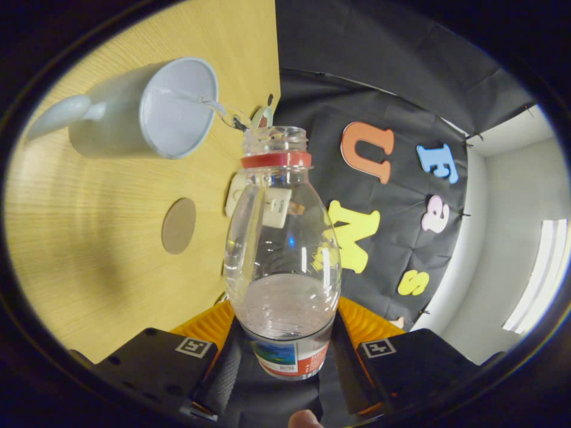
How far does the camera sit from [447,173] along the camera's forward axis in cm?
93.4

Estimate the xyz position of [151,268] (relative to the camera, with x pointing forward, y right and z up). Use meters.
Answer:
(0.283, -0.247, -0.112)

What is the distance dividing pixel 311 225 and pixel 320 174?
0.783 metres

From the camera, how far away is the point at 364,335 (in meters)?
0.077

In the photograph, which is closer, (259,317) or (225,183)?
(259,317)

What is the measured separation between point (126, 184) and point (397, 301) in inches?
54.00

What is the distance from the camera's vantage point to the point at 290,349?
85 millimetres

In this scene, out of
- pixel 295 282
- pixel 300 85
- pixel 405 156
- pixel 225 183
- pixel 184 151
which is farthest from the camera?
pixel 405 156

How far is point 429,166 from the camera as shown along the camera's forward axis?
0.917 m

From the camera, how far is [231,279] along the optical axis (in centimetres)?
9.2

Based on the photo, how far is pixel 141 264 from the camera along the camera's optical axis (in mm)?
255

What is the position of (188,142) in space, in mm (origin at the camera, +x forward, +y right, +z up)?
(134, -78, 67)

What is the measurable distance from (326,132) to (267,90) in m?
0.349

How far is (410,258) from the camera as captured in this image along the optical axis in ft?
3.087

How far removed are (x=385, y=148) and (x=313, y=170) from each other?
43.9 cm

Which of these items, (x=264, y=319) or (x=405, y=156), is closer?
(x=264, y=319)

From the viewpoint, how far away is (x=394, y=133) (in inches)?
34.14
